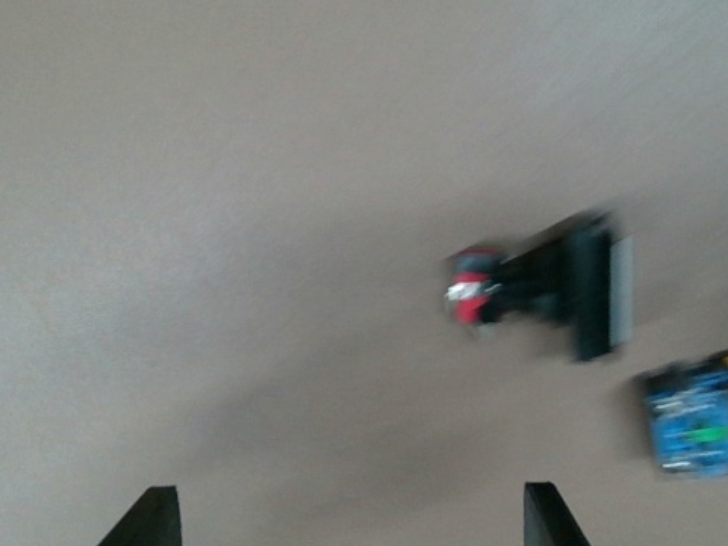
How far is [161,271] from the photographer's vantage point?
0.874ft

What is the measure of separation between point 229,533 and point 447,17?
255mm

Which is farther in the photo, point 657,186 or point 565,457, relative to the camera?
point 565,457

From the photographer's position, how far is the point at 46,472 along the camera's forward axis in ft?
1.003

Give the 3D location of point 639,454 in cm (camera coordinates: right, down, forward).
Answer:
(11.5, 7.6, 23.7)

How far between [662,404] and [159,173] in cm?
22.2

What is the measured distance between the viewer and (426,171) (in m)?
0.232

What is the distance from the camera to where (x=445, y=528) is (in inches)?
10.42

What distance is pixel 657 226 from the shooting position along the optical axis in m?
0.217

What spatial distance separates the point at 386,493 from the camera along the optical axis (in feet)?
0.876

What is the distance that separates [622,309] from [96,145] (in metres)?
0.232

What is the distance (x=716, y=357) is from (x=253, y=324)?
7.52 inches

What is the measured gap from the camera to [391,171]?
23.5 cm

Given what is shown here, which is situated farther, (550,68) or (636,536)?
(636,536)

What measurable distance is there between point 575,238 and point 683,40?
8.3cm

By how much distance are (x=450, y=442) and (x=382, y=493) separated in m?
0.042

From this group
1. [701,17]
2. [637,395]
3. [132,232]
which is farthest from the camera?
[132,232]

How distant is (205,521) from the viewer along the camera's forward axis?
29.2 centimetres

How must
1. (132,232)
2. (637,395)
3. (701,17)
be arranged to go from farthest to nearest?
1. (132,232)
2. (637,395)
3. (701,17)

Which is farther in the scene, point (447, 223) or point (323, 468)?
point (323, 468)

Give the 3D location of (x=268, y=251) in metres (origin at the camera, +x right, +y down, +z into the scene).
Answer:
(-0.041, -0.009, 0.253)

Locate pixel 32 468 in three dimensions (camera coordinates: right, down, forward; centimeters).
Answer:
(-17.1, 10.1, 30.7)

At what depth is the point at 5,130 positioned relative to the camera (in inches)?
10.54
